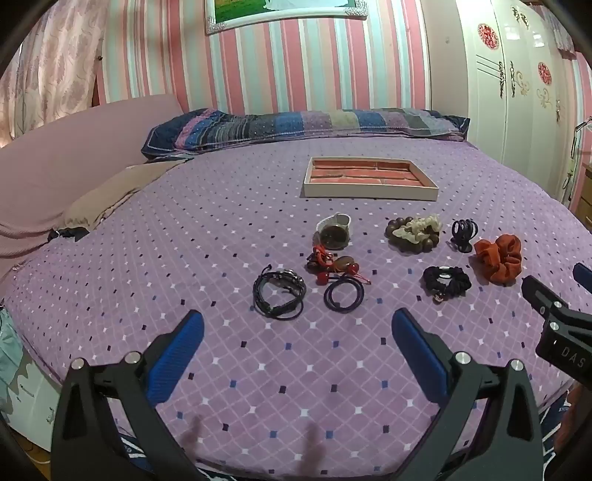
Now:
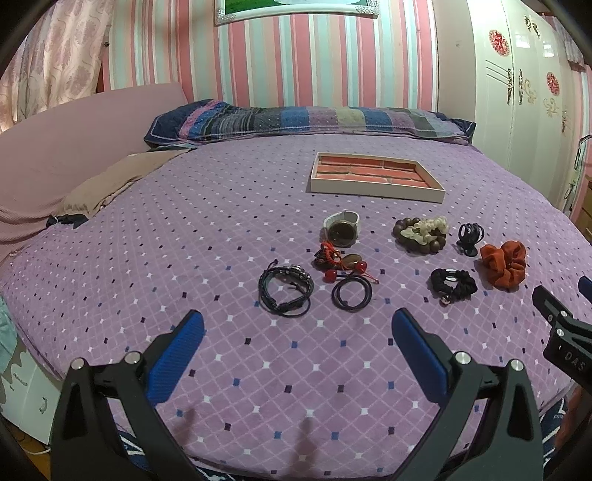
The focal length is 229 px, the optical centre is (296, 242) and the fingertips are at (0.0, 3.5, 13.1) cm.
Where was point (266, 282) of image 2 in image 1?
[260, 287]
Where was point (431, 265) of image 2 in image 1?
[424, 264]
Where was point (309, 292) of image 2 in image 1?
[302, 295]
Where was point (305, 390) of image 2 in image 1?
[299, 391]
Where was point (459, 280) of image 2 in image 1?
[453, 277]
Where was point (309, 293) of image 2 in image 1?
[301, 296]
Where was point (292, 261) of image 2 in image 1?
[285, 265]
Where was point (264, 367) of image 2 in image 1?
[260, 369]
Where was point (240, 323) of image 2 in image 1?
[236, 327]
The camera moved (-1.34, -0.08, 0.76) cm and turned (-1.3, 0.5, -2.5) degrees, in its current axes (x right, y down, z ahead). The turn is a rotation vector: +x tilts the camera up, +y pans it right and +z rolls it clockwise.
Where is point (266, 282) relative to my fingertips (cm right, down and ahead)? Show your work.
Match in image 1: (260, 287)
Lens distortion: small
Without the rotation = (260, 287) rotated by (1.3, -0.5, 2.5) degrees = (256, 280)
Disparity in x = 256 - 266 = -10 px
Pixels from centre = 256 - 296 = -40 px
Depth = (focal length * move right - pixels from centre * move ahead) / disparity = (229 * (-1.34) - (-40) * 0.76) / (-10) = (-306.86 - (-30.4)) / (-10) = -276.46 / (-10) = 27.6 cm
Right of the camera = (x - centre x) * depth / focal length = (266 - 296) * 27.6 / 229 = -3.6 cm
Down from the camera = (y - centre y) * depth / focal length = (282 - 242) * 27.6 / 229 = 4.8 cm
From the fingertips = (right, down, depth) - fingertips = (-3.6, 4.8, 27.6) - (0.0, 3.5, 13.1) = (-3.6, 1.3, 14.5) cm
Is that point where the fingertips would close? no
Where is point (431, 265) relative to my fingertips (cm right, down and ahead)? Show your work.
Match in image 1: (424, 264)
Lens distortion: too large to triangulate
Depth ~ 29.3 cm
Right of the camera ~ 19.9 cm
Down from the camera ~ 3.4 cm
From the fingertips = (right, down, depth) - fingertips = (19.9, 3.4, 29.3) - (0.0, 3.5, 13.1) = (19.9, -0.1, 16.2) cm
Is that point where the fingertips would close? no
